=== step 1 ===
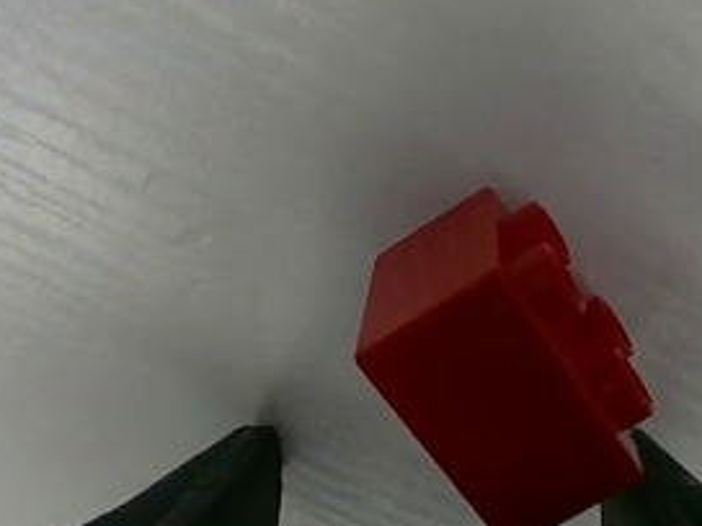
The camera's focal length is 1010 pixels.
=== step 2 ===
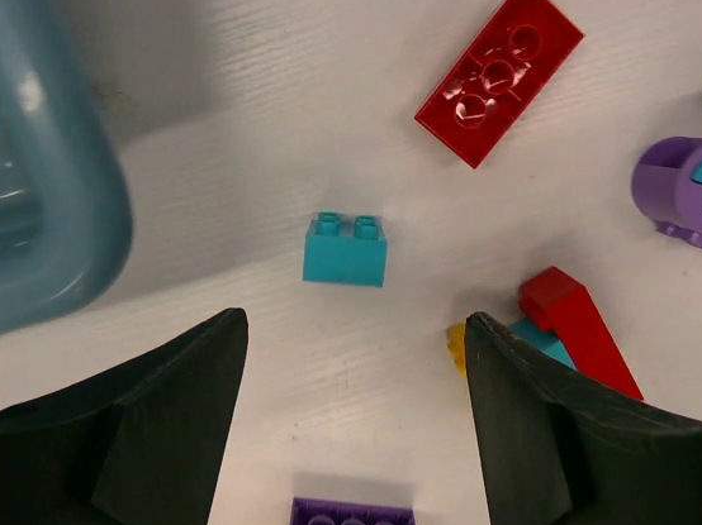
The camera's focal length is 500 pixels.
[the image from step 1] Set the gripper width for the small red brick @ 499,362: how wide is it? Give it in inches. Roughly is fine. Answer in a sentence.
The small red brick @ 499,362 has a width of 1 inch.
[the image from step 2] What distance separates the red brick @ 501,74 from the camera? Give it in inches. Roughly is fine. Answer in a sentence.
The red brick @ 501,74 lies at roughly 7 inches from the camera.
